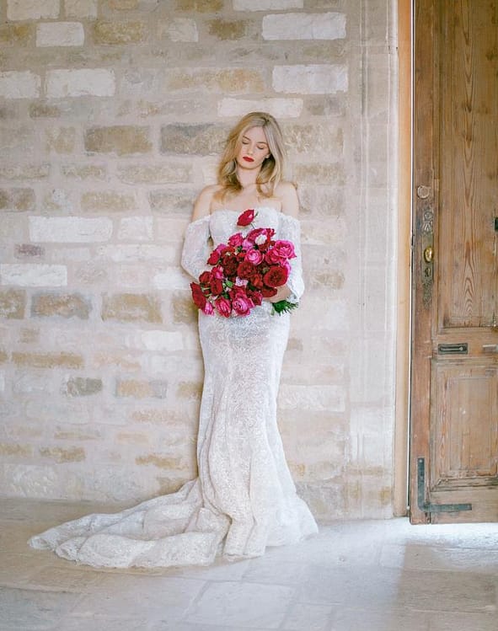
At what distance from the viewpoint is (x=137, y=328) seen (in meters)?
4.25

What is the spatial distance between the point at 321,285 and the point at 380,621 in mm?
1633

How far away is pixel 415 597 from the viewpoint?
3221 millimetres

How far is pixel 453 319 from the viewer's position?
404 cm

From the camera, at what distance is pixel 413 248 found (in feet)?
13.3

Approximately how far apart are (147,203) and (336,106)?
3.40 ft

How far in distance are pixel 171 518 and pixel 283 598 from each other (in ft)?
2.88

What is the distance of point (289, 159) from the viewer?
13.2 feet

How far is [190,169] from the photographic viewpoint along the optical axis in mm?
4117

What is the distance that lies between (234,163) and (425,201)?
927 millimetres

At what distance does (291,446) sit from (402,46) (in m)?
2.01

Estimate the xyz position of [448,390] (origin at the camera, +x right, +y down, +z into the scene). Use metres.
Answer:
(0.97, 0.37, 4.07)

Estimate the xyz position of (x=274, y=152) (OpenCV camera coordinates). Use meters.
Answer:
(0.12, -0.76, 3.91)

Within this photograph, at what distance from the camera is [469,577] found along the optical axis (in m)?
3.41

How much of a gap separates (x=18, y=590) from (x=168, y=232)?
180 cm

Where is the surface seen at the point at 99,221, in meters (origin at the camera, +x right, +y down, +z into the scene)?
(-0.76, -0.47, 4.23)

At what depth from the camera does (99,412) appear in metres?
4.33

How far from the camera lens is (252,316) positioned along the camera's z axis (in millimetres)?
3818
